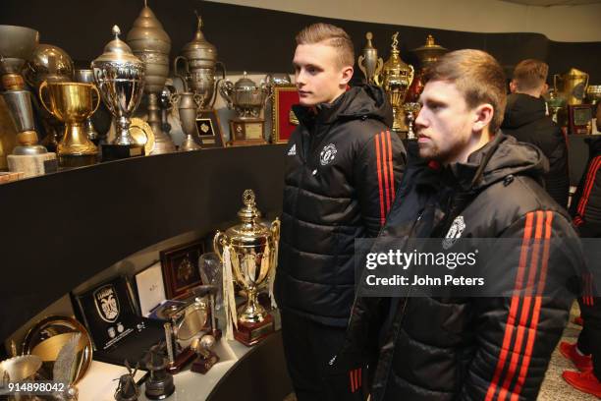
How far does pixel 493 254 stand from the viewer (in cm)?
83

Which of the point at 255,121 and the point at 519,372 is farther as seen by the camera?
the point at 255,121

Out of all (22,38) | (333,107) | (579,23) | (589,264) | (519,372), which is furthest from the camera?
(579,23)

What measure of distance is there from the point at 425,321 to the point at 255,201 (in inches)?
50.2

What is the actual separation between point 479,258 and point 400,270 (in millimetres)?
230

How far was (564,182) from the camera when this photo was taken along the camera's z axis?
2.70 meters

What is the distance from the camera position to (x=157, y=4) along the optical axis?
6.29ft

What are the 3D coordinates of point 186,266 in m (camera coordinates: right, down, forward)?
(-0.58, 0.34, 2.17)

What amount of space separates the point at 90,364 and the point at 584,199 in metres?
2.31

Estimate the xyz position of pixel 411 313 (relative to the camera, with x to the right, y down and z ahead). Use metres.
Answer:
(0.25, 0.25, 0.95)

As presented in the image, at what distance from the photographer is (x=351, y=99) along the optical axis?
1420mm

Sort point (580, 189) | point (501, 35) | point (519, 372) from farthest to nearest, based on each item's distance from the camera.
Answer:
1. point (501, 35)
2. point (580, 189)
3. point (519, 372)

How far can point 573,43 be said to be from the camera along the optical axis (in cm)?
459

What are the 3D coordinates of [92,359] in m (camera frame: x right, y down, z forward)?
(-0.76, 0.58, 1.55)

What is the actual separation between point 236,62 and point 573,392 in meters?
2.48

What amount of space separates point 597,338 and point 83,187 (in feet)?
7.69

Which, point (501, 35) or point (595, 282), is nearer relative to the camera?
point (595, 282)

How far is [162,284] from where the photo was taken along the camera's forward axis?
2.05m

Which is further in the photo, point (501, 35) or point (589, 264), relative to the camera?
point (501, 35)

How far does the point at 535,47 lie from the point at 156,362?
4.39 meters

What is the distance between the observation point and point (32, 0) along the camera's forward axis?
1.47 meters

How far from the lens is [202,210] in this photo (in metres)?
1.78

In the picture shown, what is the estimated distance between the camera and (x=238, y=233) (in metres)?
1.90
